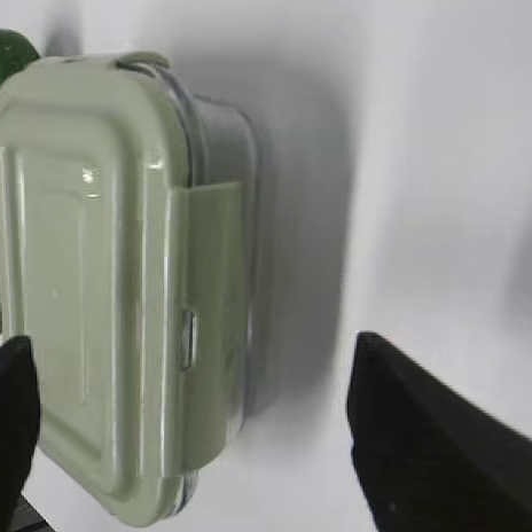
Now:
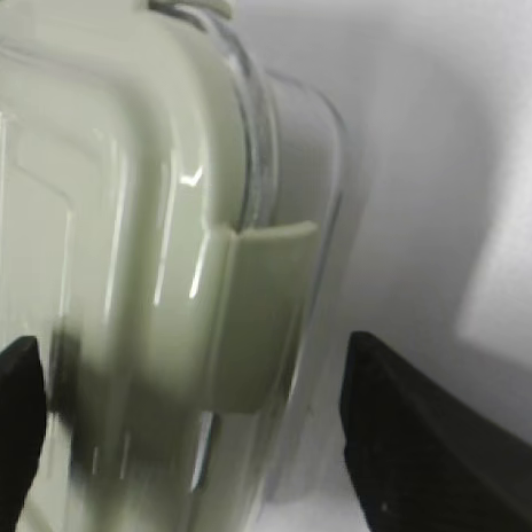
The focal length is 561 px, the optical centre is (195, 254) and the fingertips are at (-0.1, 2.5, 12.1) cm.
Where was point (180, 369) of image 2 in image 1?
[163, 289]
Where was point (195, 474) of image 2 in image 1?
[185, 354]
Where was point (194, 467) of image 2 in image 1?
[183, 349]
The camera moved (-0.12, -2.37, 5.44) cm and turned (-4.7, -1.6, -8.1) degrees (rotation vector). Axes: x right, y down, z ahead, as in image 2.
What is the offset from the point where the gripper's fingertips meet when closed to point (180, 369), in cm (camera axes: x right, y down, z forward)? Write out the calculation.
Match in image 1: (163, 289)
Lens distortion: small
Corrected for the turn = (163, 289) rotated by (4.7, 1.6, 8.1) degrees = (177, 239)
Disparity in y = 239 − 369 = -130 px
Pixels from centre = 239 − 254 = -15 px
Depth = (focal length × move down − pixels from centre × move ahead) ÷ disparity = (561 × (-2.37) − (-15) × 5.44) ÷ (-130) = (-1329.57 − (-81.6)) ÷ (-130) = -1247.97 ÷ (-130) = 9.6 cm
Right of the camera = (x − centre x) × depth ÷ focal length = (180 − 195) × 9.6 ÷ 561 = -0.3 cm
Down from the camera = (y − centre y) × depth ÷ focal length = (369 − 254) × 9.6 ÷ 561 = 2.0 cm
From the fingertips = (right, down, depth) − fingertips = (-0.3, 2.0, 9.6) − (-0.1, 2.5, 12.1) = (-0.2, -0.5, -2.5) cm
Would the fingertips close on that exact spot? maybe
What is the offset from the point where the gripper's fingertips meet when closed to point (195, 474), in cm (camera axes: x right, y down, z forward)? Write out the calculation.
Match in image 1: (185, 354)
Lens distortion: small
Corrected for the turn = (185, 354) rotated by (4.7, 1.6, 8.1) degrees = (190, 306)
Disparity in y = 306 − 474 = -168 px
Pixels from centre = 306 − 254 = 52 px
Depth = (focal length × move down − pixels from centre × move ahead) ÷ disparity = (561 × (-2.37) − 52 × 5.44) ÷ (-168) = (-1329.57 − 282.88) ÷ (-168) = -1612.45 ÷ (-168) = 9.6 cm
Right of the camera = (x − centre x) × depth ÷ focal length = (195 − 195) × 9.6 ÷ 561 = 0.0 cm
Down from the camera = (y − centre y) × depth ÷ focal length = (474 − 254) × 9.6 ÷ 561 = 3.8 cm
From the fingertips = (right, down, depth) − fingertips = (0.0, 3.8, 9.6) − (-0.1, 2.5, 12.1) = (0.1, 1.3, -2.5) cm
Would the fingertips close on that exact spot? maybe
